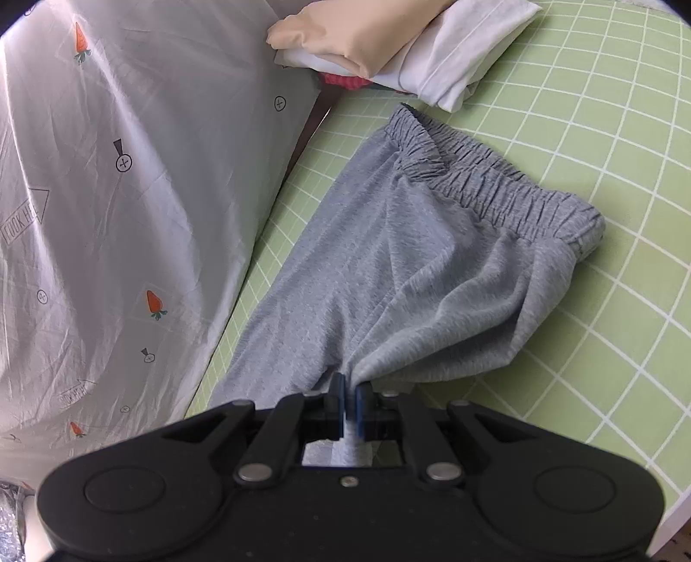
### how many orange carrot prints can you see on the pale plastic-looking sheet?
three

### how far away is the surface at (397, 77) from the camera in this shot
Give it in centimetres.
28.3

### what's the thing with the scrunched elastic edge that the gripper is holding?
It's a grey garment, probably a pair of pants or shorts.

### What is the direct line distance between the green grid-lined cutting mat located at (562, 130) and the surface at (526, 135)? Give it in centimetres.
3.6

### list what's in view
grey garment, green gridded surface, folded beige and white cloths, pale printed sheet, black gripper

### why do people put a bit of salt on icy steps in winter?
Salt lowers the freezing point of water, so the ice melts and the steps are less slippery.

